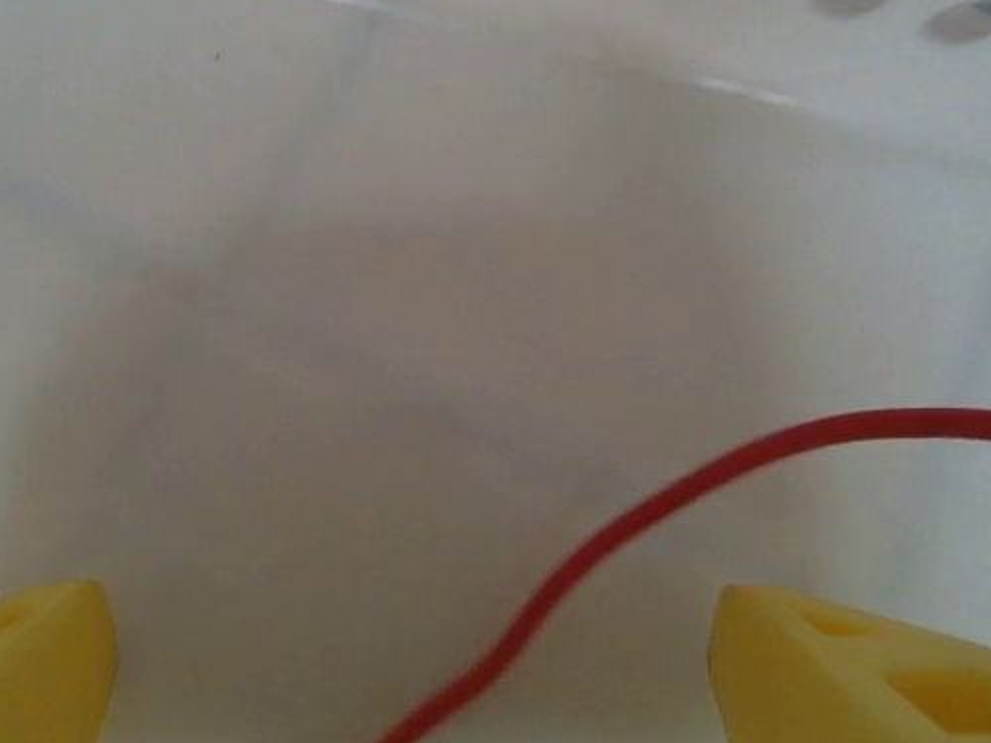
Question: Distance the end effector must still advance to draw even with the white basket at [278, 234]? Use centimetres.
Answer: 3.3

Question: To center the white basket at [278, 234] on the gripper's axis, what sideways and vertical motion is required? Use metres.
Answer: 0.018 left, 0.037 up

